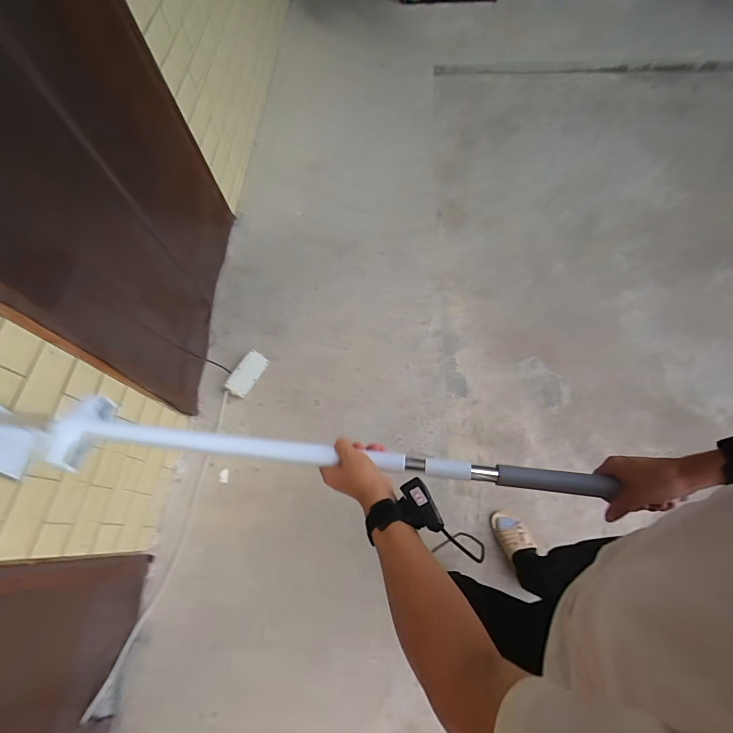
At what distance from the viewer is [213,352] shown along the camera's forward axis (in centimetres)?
164.3

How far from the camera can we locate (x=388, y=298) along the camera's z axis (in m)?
1.761

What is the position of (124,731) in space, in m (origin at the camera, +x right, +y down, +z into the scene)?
(-0.743, 1.124, 1.141)

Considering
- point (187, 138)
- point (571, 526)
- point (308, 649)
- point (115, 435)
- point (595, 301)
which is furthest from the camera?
point (595, 301)

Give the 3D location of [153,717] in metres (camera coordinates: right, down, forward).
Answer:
(-0.661, 1.089, 1.151)

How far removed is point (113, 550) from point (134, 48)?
161.7cm

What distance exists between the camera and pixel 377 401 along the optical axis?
155.6 cm

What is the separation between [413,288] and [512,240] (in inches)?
26.86

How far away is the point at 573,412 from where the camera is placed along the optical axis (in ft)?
5.121

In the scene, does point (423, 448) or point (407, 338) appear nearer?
point (423, 448)

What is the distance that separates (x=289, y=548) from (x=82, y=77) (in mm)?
1704

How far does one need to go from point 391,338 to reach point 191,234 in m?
1.017

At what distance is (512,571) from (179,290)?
1.696 metres

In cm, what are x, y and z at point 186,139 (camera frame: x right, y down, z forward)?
(-73.2, -92.4, 150.5)

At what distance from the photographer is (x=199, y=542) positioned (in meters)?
1.333

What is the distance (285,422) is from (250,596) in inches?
24.14

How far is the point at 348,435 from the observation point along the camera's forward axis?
4.873 feet

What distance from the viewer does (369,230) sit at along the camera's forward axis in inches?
75.41

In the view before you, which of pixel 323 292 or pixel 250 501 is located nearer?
pixel 250 501

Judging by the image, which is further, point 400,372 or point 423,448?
point 400,372

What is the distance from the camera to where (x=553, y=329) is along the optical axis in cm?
176.6

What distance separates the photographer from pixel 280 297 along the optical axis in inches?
69.67

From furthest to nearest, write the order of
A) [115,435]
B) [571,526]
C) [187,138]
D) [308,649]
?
[187,138]
[571,526]
[308,649]
[115,435]
